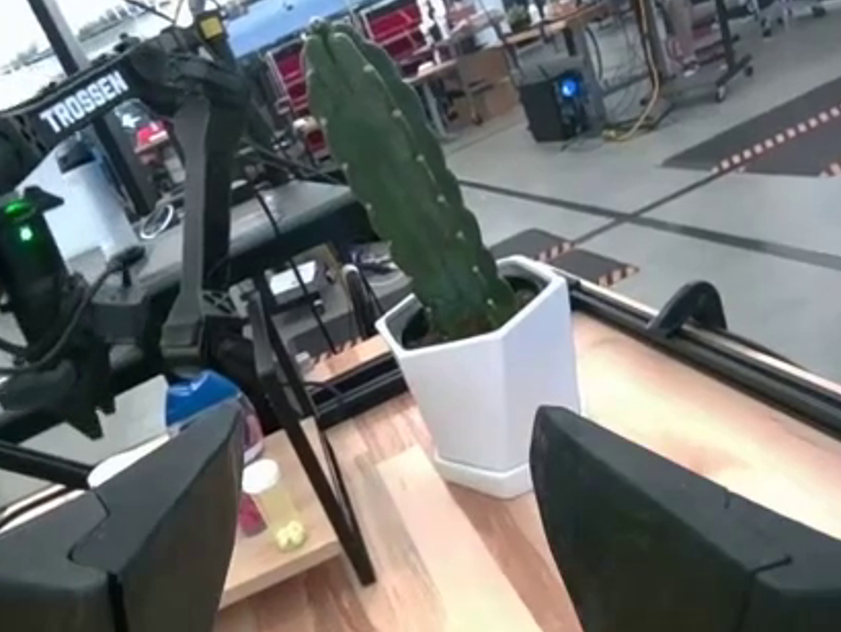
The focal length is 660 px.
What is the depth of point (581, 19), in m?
4.790
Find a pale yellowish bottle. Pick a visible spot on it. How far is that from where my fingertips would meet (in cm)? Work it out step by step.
Where the fingertips would meet: pixel (389, 437), depth ~ 10.9 cm
Pale yellowish bottle: pixel (263, 487), depth ~ 44.8 cm
Ahead = object depth - fingertip depth = 44.8 - 10.9 = 33.9 cm
Right of the fingertips ~ -5.3 cm
Down from the fingertips ~ 9.2 cm
Total distance = sqrt(ahead**2 + right**2 + down**2) = sqrt(33.9**2 + (-5.3)**2 + 9.2**2) = 35.5 cm
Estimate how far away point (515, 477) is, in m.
0.484
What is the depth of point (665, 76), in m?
4.789
